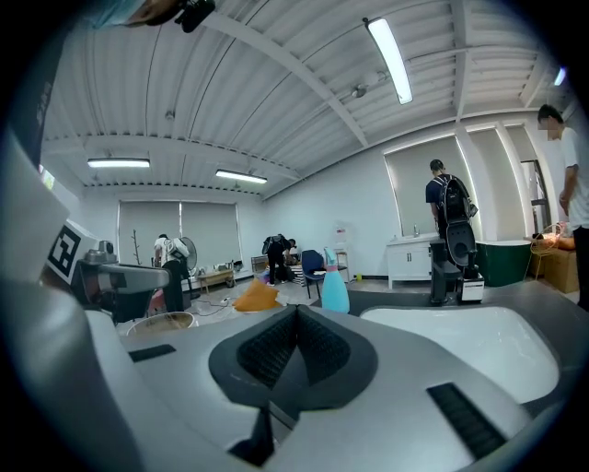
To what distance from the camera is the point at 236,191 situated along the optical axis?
14.333ft

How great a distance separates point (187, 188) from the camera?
129.37 inches

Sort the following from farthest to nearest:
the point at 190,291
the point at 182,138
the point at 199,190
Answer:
the point at 199,190 → the point at 190,291 → the point at 182,138

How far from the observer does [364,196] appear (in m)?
2.730

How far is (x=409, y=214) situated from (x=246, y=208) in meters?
4.620

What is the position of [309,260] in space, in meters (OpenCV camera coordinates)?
(0.228, 0.424, 2.425)

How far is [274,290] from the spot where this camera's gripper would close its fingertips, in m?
1.862

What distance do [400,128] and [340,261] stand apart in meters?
2.930

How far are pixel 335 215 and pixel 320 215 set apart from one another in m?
0.420

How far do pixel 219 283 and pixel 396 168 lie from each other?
5.453m

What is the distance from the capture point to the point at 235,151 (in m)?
2.401

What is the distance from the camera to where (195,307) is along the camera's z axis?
85.98 inches

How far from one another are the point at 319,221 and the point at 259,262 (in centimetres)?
255.1

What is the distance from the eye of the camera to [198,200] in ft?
11.627

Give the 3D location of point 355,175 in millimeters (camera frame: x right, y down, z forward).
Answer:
(1313, -1356, 2824)

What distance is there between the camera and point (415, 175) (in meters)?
2.036

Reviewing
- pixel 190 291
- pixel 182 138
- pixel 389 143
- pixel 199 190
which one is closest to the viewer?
pixel 182 138

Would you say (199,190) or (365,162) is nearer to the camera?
(365,162)

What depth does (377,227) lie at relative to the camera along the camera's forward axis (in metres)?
2.580

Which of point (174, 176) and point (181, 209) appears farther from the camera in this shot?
point (181, 209)

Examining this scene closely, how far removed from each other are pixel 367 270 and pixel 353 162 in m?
2.415

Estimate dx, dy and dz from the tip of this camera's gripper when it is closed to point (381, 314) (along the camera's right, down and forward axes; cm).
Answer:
(27.7, 19.7, 26.2)

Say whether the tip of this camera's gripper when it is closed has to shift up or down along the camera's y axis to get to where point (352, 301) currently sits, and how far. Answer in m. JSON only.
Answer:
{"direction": "down", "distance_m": 0.201}

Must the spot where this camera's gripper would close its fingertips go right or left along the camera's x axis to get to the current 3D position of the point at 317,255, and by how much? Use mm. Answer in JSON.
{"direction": "right", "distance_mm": 398}

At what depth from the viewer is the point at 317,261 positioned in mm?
2499

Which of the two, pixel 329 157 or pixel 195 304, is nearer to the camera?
pixel 195 304

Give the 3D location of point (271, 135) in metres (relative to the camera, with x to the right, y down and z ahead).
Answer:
(-0.460, -1.811, 2.145)
